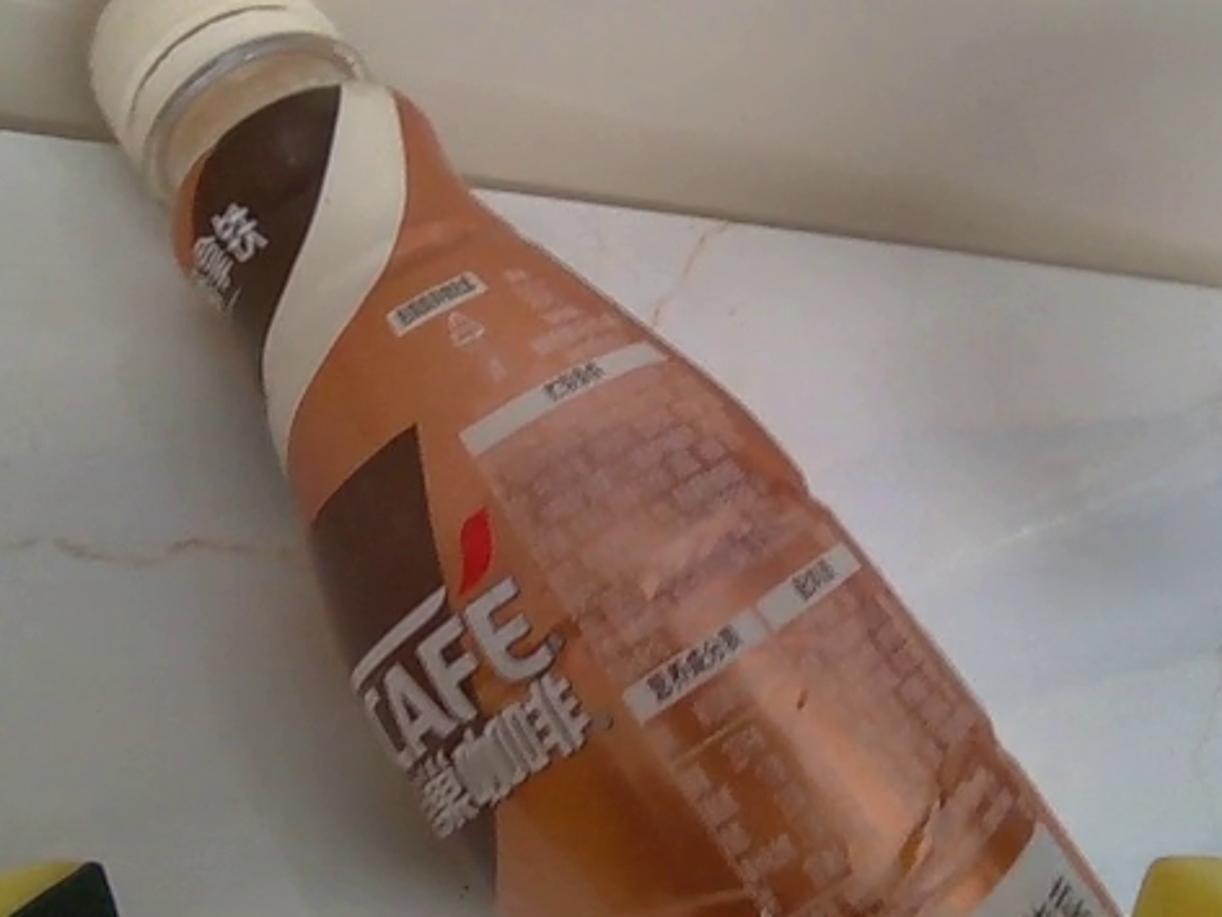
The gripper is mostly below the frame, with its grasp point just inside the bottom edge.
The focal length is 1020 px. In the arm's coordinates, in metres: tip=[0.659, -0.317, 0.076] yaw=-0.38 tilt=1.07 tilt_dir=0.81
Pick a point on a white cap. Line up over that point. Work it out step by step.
White cap: at (208, 1)
Spot straight below the gripper: (621, 911)
Error right in the image ≈ -0.054 m
Error up in the image ≈ 0.110 m
Image right, in the arm's axes = (cos(yaw), sin(yaw)) = (cos(-0.38), sin(-0.38)) = (0.929, -0.371)
Image up, in the arm's axes = (-sin(yaw), cos(yaw)) = (0.371, 0.929)
Move = error right * image right + error up * image up = -0.054 * (0.929, -0.371) + 0.110 * (0.371, 0.929) = (-0.009, 0.122) m
New position = tip + move = (0.659, -0.317) + (-0.009, 0.122) = (0.650, -0.195) m
Length of the move = sqrt((-0.009)^2 + 0.122^2) = 0.122 m
Lined up before the move (within 0.02 m)? 0.122 >= 0.02, so no
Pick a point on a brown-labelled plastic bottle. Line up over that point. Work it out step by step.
Brown-labelled plastic bottle: at (796, 902)
Spot straight below the gripper: (621, 911)
Error right in the image ≈ 0.011 m
Error up in the image ≈ 0.000 m
Image right, in the arm's axes = (cos(yaw), sin(yaw)) = (cos(-0.38), sin(-0.38)) = (0.929, -0.371)
Image up, in the arm's axes = (-sin(yaw), cos(yaw)) = (0.371, 0.929)
Move = error right * image right + error up * image up = 0.011 * (0.929, -0.371) + 0.000 * (0.371, 0.929) = (0.010, -0.004) m
New position = tip + move = (0.659, -0.317) + (0.010, -0.004) = (0.669, -0.321) m
Length of the move = sqrt(0.010^2 + (-0.004)^2) = 0.011 m
Lined up before the move (within 0.02 m)? 0.011 < 0.02, so yes
